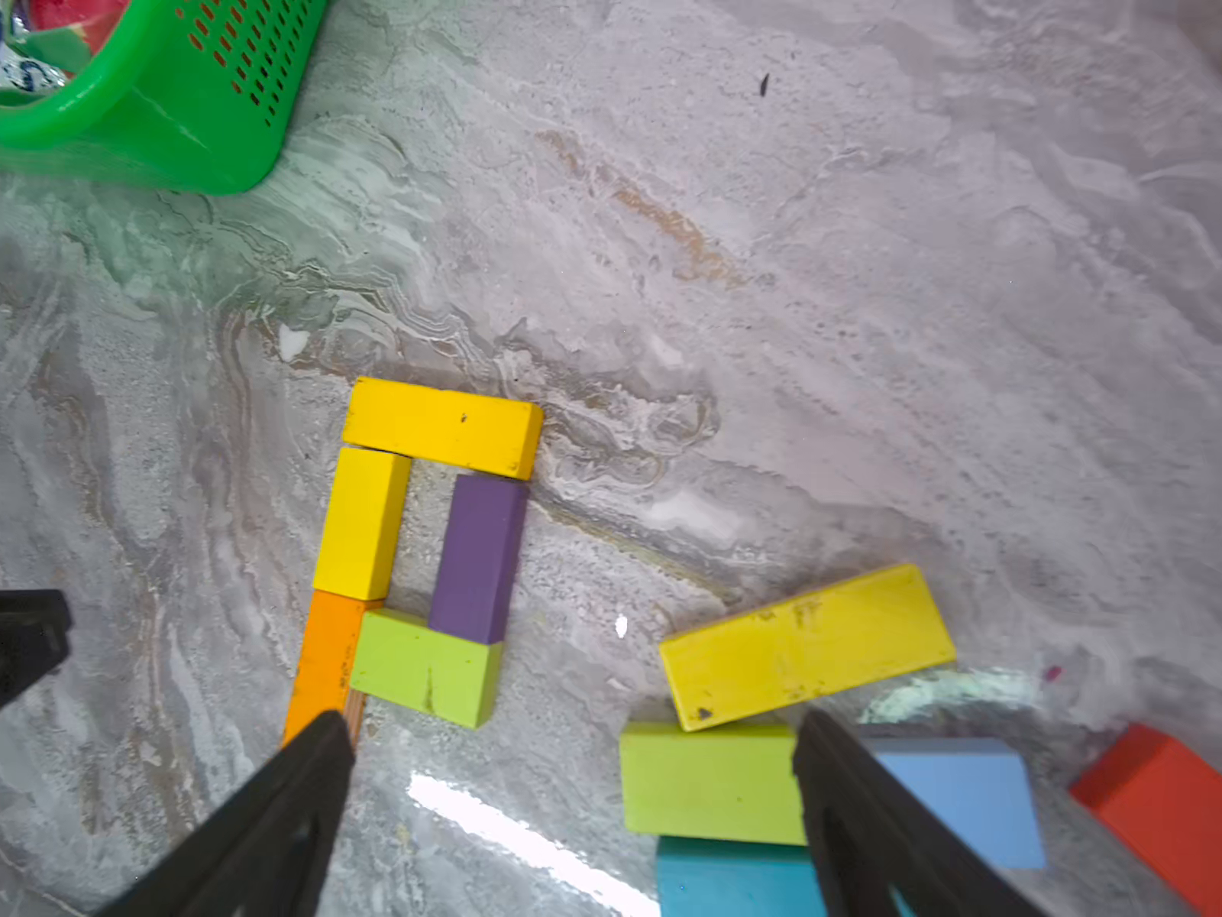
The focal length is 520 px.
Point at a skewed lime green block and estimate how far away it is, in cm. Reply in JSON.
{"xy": [415, 666], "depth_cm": 18.0}
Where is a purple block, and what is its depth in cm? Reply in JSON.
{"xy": [486, 510], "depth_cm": 17.4}
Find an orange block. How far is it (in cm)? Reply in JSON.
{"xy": [334, 622], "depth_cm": 19.3}
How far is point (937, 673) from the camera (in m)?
0.145
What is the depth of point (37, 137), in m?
0.175
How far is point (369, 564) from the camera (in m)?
0.189
